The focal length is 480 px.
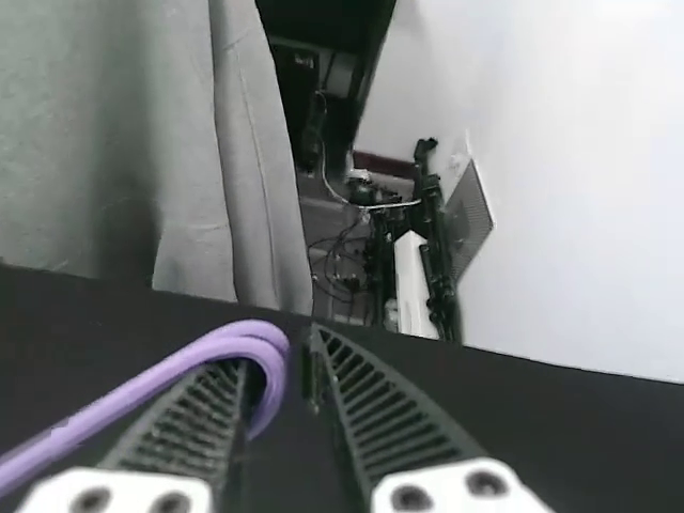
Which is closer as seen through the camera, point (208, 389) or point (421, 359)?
point (208, 389)

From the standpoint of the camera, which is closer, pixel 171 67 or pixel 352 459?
pixel 352 459

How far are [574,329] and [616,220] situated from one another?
15.8cm

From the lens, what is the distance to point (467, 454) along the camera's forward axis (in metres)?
0.088

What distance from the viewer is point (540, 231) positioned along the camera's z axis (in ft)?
2.558

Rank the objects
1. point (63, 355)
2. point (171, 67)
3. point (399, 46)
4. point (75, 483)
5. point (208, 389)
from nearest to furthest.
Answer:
point (75, 483) → point (208, 389) → point (63, 355) → point (171, 67) → point (399, 46)

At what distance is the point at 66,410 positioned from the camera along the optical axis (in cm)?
30.6

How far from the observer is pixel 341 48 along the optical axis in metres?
1.479

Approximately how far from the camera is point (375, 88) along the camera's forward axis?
1543 mm

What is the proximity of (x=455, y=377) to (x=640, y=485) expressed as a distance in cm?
15.1

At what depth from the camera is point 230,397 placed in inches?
3.97

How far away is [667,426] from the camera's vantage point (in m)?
0.390

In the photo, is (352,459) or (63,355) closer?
(352,459)

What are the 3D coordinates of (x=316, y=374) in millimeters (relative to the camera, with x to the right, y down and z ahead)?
(-8, 29, 117)

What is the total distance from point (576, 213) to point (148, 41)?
0.589 m

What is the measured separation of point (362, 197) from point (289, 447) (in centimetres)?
125.8

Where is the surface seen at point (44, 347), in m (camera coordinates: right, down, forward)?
(-0.209, 0.062, 0.330)

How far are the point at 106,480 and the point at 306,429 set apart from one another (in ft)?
0.886

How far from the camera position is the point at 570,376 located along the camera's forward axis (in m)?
0.401

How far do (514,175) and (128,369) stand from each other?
74.3cm

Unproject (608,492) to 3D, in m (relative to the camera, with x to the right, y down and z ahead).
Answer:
(0.184, 0.168, 0.343)

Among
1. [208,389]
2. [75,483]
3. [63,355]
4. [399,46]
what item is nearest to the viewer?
[75,483]

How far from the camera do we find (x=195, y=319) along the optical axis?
367 millimetres
